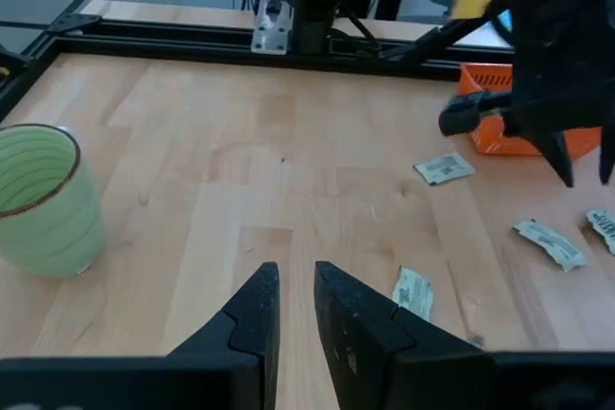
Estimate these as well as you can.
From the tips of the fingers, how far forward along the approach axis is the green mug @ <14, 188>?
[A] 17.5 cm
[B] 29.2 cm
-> A
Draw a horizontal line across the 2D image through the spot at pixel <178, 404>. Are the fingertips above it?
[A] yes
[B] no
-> A
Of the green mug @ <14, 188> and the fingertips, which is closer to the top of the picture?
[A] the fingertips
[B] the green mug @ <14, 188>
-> B
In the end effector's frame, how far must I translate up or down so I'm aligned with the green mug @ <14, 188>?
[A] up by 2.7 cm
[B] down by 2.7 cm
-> B
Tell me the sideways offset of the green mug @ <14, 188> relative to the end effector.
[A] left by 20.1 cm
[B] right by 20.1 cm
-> A
